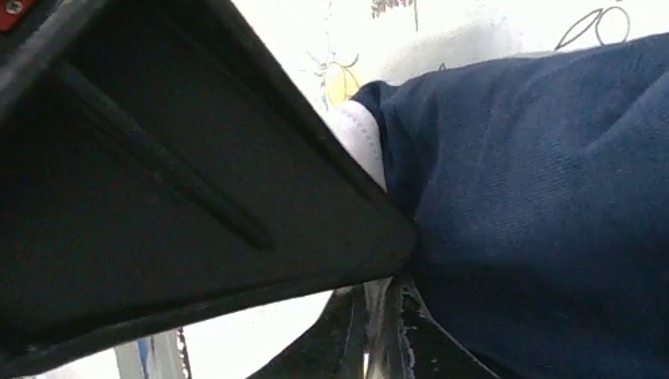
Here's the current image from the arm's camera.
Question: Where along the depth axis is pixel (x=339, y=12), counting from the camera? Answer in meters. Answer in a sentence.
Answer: The camera sees pixel (x=339, y=12) at a depth of 0.157 metres.

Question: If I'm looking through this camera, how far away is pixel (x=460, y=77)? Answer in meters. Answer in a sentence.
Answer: The depth of pixel (x=460, y=77) is 0.123 metres.

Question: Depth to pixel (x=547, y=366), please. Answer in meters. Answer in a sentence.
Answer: Looking through the camera, pixel (x=547, y=366) is about 0.110 metres away.

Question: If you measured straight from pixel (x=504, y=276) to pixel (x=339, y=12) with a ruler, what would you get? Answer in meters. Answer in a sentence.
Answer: Between pixel (x=504, y=276) and pixel (x=339, y=12), the distance is 0.086 metres.

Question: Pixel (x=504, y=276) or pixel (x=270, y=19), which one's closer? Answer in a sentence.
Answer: Weighing pixel (x=270, y=19) against pixel (x=504, y=276) for camera distance, the nearer is pixel (x=504, y=276).

